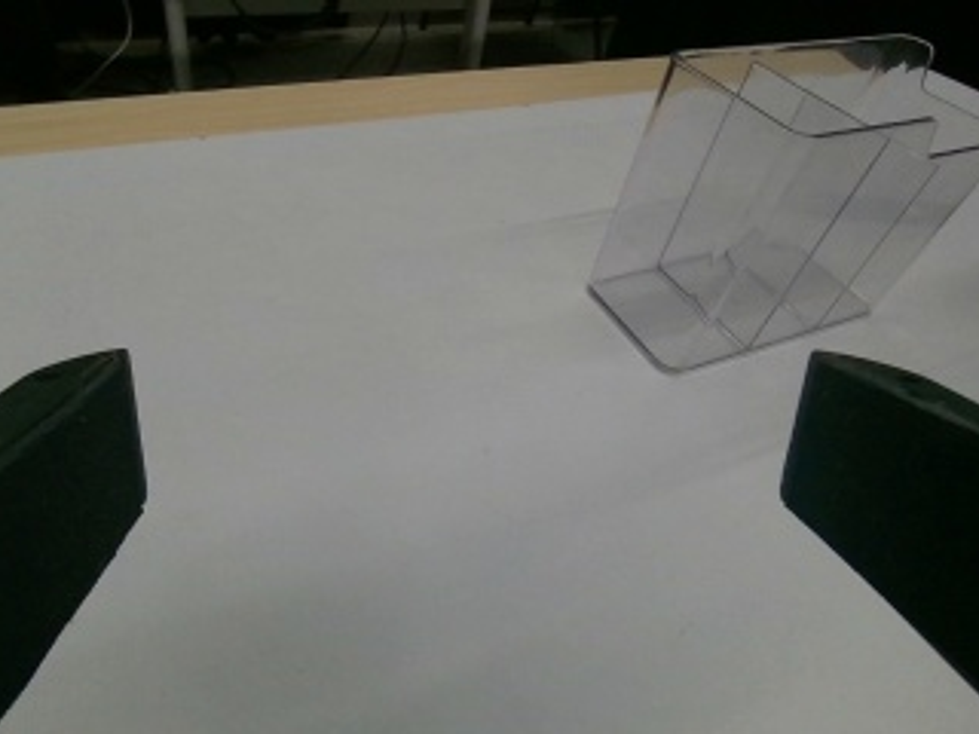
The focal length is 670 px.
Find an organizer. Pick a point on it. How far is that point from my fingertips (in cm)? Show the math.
Where the fingertips would meet: pixel (478, 379), depth ≈ 11.2 cm
Organizer: pixel (809, 166), depth ≈ 19.7 cm
Forward = object depth - fingertip depth = 19.7 - 11.2 = 8.5 cm
Right of the fingertips ≈ 10.7 cm
Down from the fingertips ≈ -6.2 cm
Straight-line distance = √(forward² + right² + down²) = √(8.5² + 10.7² + (-6.2)²) = 15.0 cm
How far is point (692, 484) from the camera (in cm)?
22.8
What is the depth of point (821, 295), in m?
0.265
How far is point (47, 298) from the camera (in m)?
0.257
